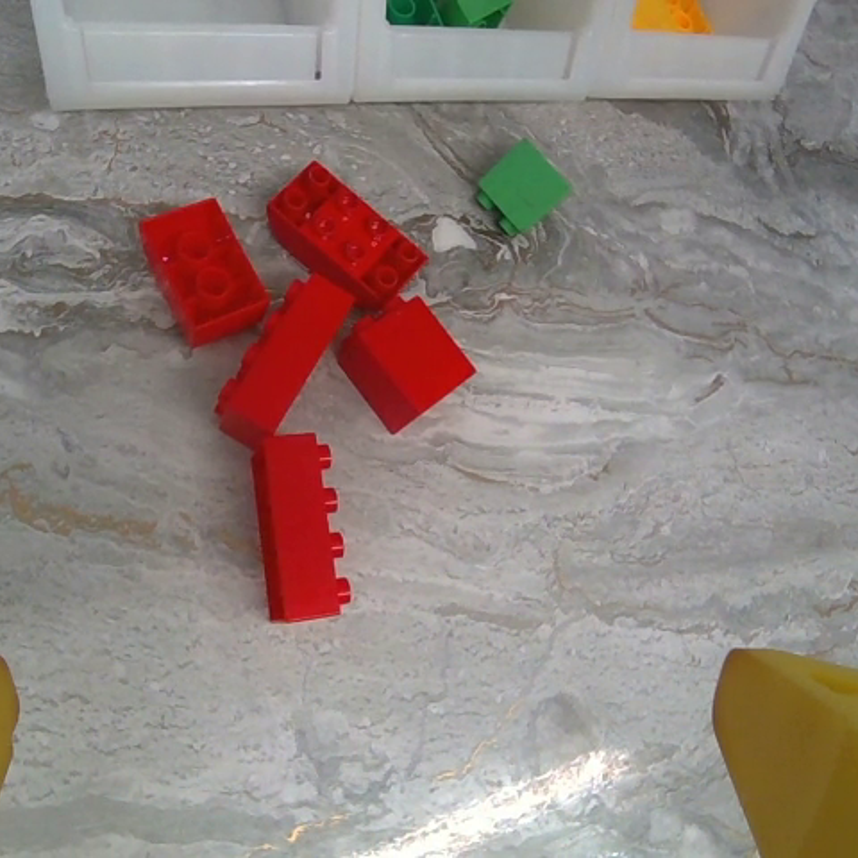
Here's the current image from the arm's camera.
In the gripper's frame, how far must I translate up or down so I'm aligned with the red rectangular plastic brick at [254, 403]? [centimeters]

2.6 down

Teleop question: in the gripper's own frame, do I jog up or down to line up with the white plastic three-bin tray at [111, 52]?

up

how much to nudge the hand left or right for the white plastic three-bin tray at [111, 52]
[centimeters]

9.1 left

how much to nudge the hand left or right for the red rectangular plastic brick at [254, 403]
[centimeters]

3.7 left

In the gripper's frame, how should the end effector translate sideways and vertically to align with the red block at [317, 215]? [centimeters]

1.8 left and 2.7 up

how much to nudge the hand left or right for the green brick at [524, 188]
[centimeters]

7.4 right

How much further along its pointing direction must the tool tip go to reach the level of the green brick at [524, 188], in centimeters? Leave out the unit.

26.7

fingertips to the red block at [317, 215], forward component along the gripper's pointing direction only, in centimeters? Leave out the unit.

22.7

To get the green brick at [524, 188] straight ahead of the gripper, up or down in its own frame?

up

